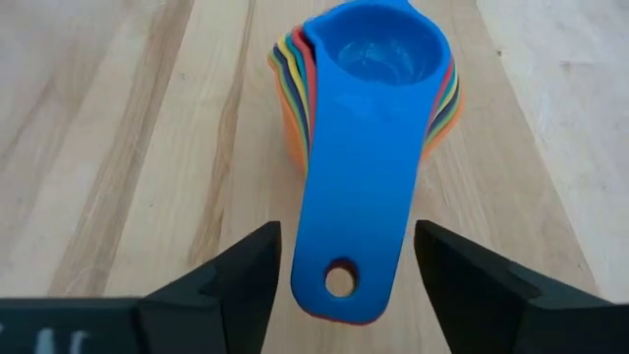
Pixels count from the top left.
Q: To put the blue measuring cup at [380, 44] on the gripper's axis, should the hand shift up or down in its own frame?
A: Up.
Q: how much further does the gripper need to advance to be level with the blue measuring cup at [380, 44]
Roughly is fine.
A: 5 centimeters.
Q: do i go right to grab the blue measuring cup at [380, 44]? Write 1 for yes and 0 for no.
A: 1
